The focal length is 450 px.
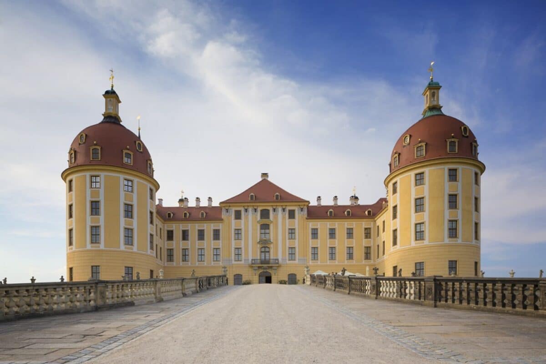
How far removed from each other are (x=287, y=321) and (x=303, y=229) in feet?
173

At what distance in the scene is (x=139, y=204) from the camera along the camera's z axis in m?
48.8

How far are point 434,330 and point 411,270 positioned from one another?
35336mm

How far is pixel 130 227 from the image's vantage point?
155 feet

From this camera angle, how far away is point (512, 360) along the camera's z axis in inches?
269

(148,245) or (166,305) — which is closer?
(166,305)

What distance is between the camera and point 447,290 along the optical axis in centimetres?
1479

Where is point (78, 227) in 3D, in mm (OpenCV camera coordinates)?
(-19795, 4597, 45344)

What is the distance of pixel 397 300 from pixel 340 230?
153 ft

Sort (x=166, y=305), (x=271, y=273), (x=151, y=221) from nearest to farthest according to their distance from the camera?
(x=166, y=305) < (x=151, y=221) < (x=271, y=273)

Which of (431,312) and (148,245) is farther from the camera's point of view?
(148,245)

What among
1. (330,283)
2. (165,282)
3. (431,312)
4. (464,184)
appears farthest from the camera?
(464,184)

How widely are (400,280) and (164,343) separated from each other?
11.8 meters

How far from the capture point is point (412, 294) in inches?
655

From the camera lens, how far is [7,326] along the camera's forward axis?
432 inches

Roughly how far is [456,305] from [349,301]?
196 inches

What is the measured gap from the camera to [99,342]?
860cm

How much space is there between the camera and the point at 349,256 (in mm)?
63375

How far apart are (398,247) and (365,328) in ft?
123

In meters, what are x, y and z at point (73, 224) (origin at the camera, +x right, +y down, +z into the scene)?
(-20.60, 4.38, 46.00)

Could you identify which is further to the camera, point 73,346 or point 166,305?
point 166,305

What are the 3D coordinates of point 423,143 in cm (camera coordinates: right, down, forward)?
(1495, -387, 4441)

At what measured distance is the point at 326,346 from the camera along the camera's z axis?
800cm
